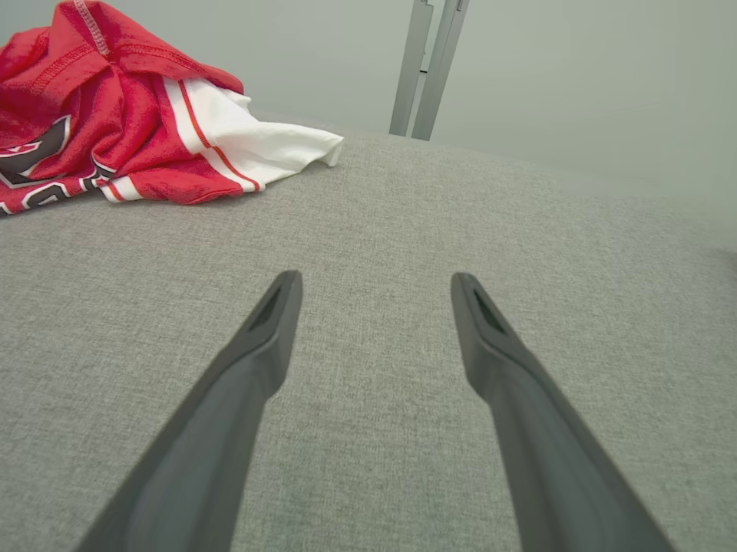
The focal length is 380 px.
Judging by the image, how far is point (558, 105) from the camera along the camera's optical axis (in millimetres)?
650

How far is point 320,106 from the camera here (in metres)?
0.666

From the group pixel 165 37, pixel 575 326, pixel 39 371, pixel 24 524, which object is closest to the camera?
pixel 24 524

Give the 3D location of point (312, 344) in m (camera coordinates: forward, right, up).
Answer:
(0.185, -0.027, -0.034)

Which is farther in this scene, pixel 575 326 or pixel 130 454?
pixel 575 326

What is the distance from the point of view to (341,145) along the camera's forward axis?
0.298 metres

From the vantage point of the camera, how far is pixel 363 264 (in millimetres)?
229

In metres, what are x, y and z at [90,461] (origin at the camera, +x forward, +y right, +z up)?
(0.139, -0.106, -0.071)

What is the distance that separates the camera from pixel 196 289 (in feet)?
0.648

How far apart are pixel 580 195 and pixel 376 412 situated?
30.9 centimetres

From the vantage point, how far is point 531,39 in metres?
0.583

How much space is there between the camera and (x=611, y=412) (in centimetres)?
18.4

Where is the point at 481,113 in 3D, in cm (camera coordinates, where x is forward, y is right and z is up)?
(66.7, 20.5, 29.6)

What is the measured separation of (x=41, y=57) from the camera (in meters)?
0.233

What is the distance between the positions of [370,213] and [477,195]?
0.106 m

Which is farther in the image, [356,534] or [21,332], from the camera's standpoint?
[21,332]

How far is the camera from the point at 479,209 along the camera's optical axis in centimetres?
29.7

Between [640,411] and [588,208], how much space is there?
204 millimetres

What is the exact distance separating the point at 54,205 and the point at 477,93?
25.04 inches

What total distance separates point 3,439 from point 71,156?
0.557 ft

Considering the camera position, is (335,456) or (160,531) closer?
(160,531)

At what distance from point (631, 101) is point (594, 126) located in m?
0.067

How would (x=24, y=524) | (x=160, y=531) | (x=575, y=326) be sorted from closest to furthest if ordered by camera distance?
(x=160, y=531), (x=24, y=524), (x=575, y=326)
